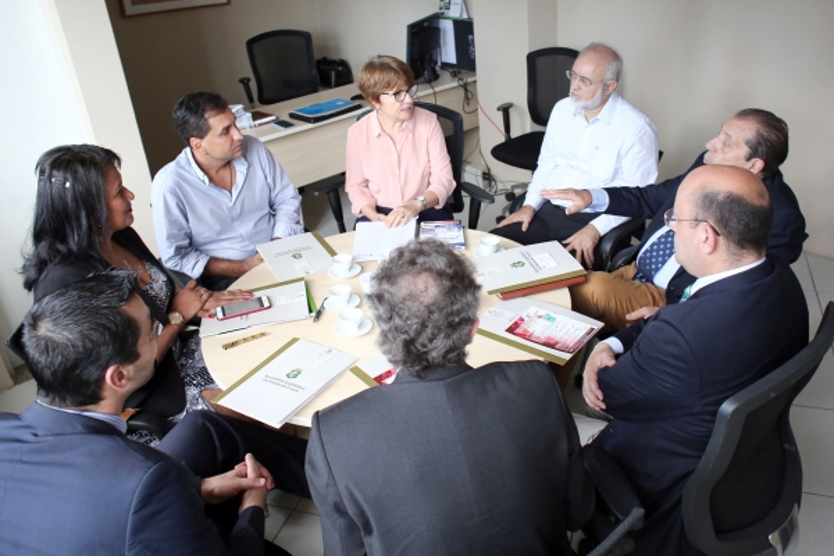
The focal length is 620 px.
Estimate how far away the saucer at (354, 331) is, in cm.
191.3
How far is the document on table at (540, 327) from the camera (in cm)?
185.7
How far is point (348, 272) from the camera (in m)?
2.25
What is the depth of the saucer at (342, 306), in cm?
204.7
